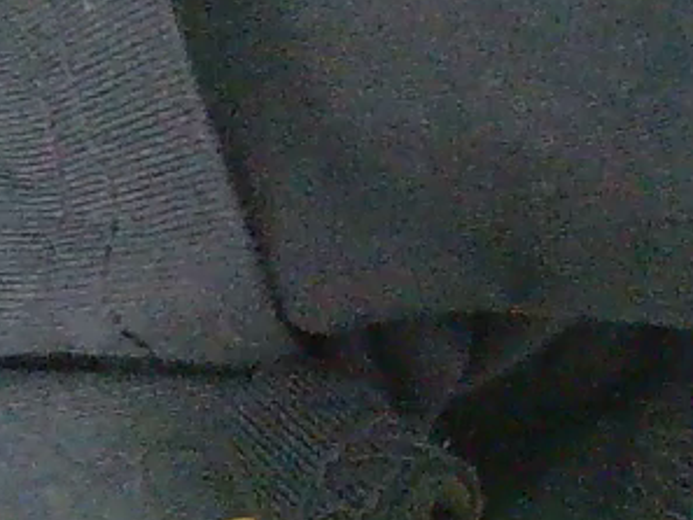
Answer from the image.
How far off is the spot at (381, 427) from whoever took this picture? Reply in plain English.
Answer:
About 7.9cm.
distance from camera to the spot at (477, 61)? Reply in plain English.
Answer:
About 8.5cm from the camera.
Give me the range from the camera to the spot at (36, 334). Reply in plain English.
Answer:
About 9.8cm.
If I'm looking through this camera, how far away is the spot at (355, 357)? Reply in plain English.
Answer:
9.7cm or so.
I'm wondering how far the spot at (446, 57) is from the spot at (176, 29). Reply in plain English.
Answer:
2.6cm
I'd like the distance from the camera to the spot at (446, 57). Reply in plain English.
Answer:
That's 8.5cm.
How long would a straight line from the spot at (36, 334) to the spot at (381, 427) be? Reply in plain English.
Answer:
About 4.2cm, straight-line.
